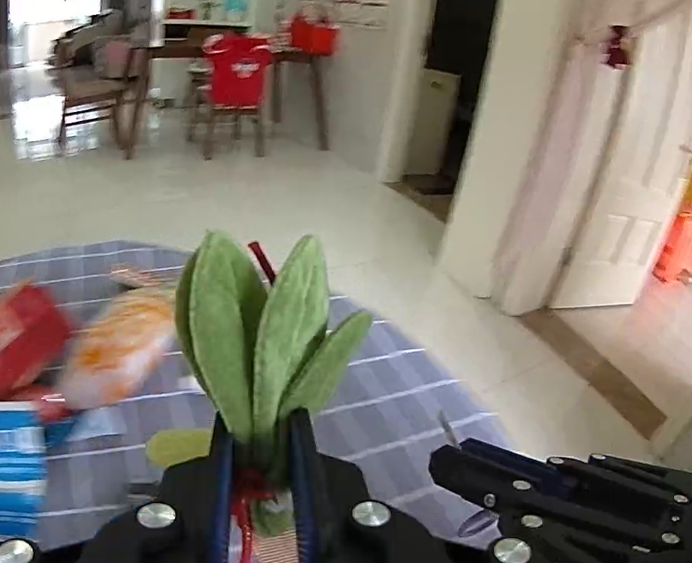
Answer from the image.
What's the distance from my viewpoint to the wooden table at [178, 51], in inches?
That's 95.1in.
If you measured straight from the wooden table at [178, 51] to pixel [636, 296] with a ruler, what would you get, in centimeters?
About 299.4cm.
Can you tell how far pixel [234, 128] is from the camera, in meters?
Roughly 3.138m.
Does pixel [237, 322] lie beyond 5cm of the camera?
Yep.
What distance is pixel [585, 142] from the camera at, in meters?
I'd estimate 1.466m.
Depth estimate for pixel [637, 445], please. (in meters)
1.319m from the camera.
